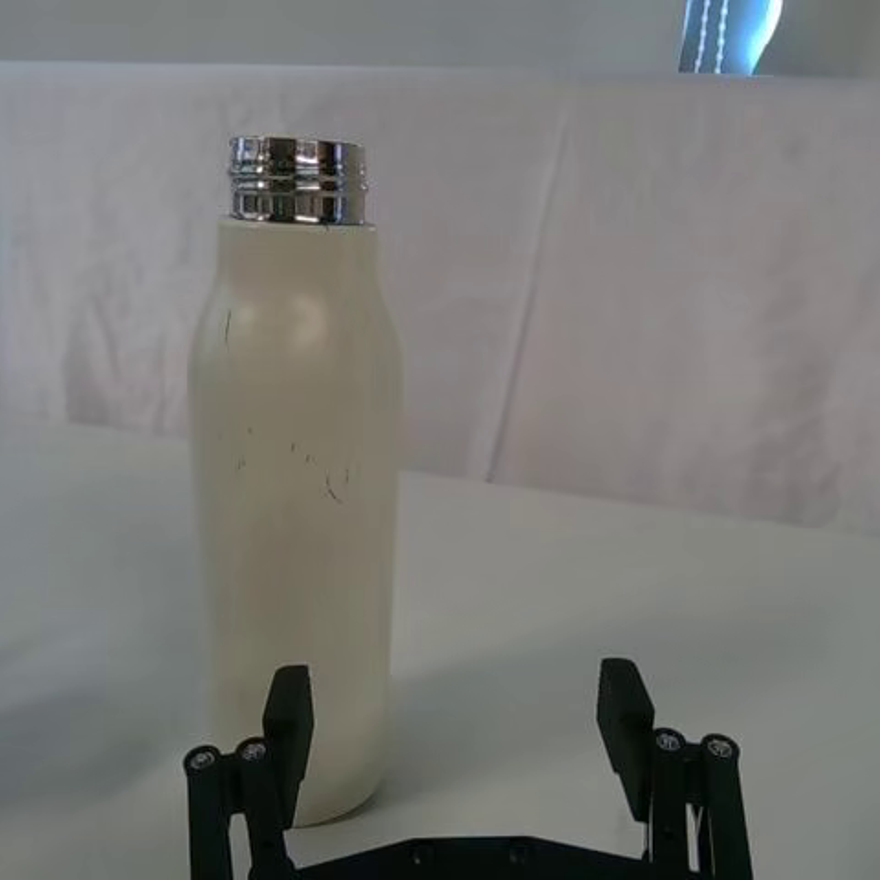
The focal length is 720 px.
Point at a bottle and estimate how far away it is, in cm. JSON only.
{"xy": [297, 358], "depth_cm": 19.5}
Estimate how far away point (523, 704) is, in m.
0.323
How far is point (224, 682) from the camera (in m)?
0.229
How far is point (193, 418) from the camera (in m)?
0.213
